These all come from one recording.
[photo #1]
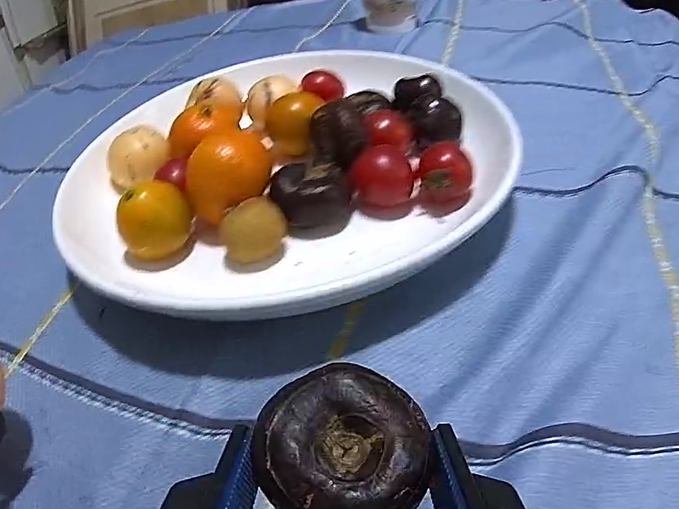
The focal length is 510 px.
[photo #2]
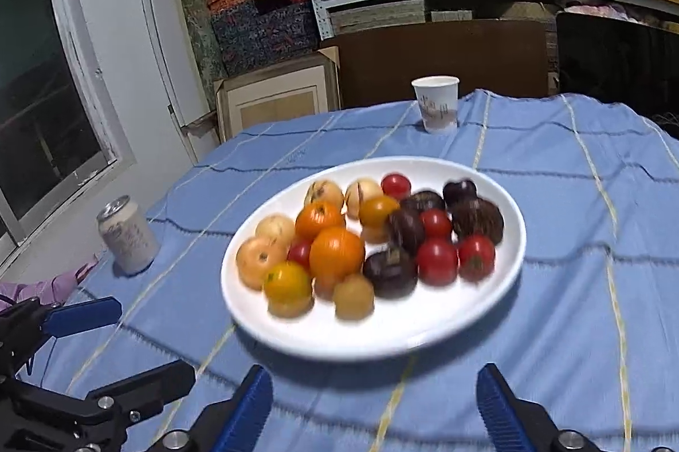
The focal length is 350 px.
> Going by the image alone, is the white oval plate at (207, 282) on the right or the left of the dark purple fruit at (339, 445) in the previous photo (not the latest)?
left
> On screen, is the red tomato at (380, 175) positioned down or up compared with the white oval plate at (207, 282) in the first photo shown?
up
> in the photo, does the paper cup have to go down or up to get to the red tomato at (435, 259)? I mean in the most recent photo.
down
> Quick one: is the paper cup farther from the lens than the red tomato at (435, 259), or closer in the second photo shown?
farther
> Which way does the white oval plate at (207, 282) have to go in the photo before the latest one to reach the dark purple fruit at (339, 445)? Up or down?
down
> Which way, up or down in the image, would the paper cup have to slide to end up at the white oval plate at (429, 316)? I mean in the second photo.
down
